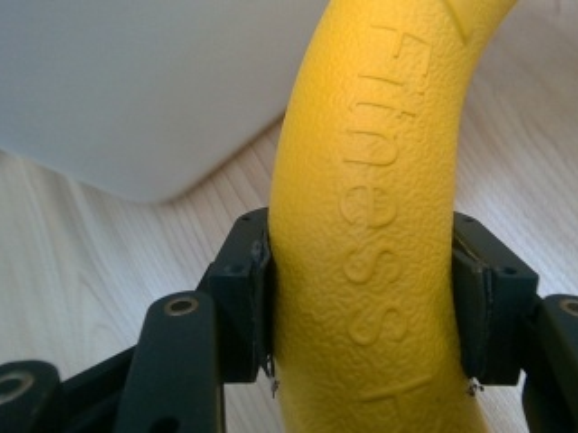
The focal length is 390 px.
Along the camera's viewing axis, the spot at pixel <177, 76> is 157 mm out.
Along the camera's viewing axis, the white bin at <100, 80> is 142 mm out.
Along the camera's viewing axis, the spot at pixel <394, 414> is 72 mm out.
